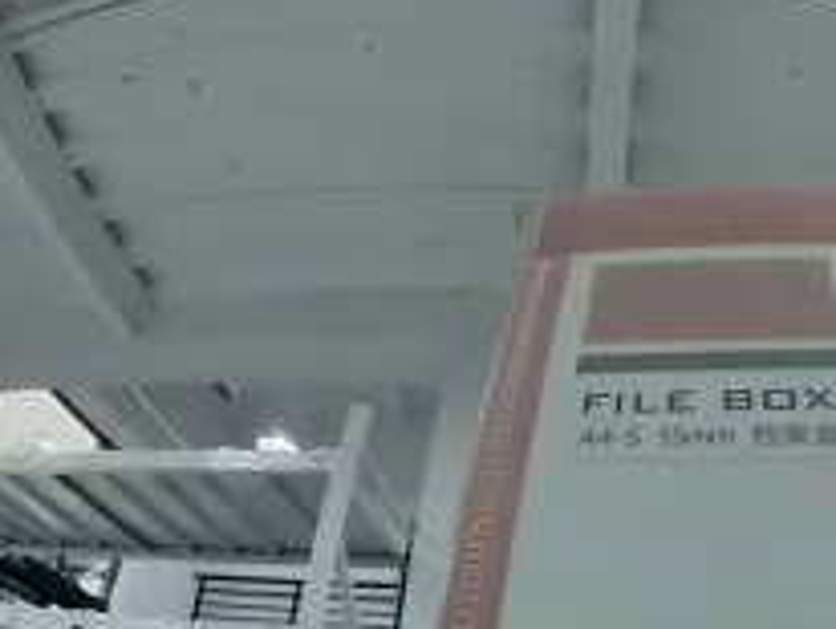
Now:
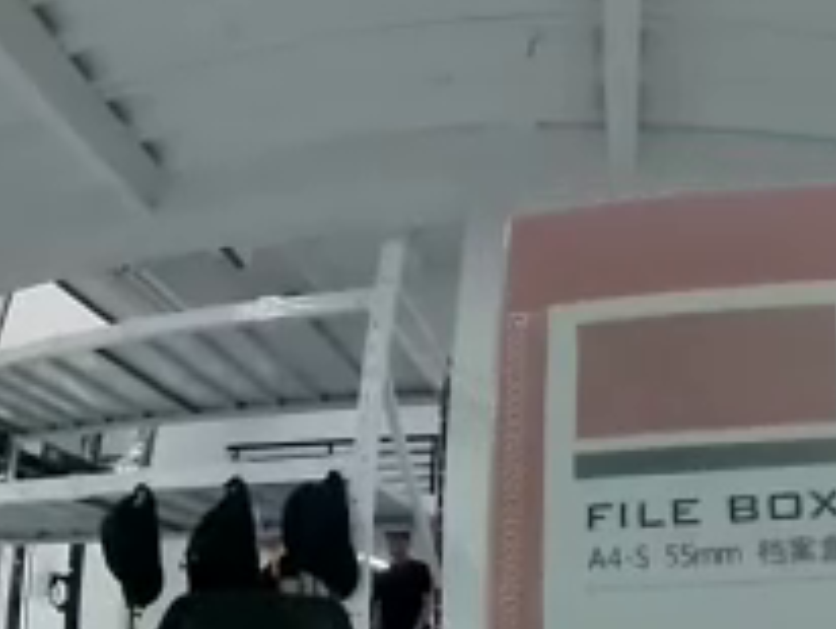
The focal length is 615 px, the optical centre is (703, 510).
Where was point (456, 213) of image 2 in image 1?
[435, 376]
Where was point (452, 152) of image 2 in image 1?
[435, 313]
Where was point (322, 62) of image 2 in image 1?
[315, 213]
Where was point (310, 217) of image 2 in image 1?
[289, 364]
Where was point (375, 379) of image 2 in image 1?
[328, 541]
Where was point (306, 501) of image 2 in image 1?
out of view
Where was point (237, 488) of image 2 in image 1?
out of view
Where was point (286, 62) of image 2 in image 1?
[280, 209]
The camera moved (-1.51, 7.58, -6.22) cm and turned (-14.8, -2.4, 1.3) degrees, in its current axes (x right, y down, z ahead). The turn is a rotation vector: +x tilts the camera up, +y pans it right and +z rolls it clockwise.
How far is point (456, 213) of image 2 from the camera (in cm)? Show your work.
Match in image 1: (435, 376)
Lens distortion: too large to triangulate
Depth: about 205.3 cm
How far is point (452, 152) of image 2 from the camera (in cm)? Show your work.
Match in image 1: (435, 313)
Lens distortion: too large to triangulate
Depth: about 200.1 cm
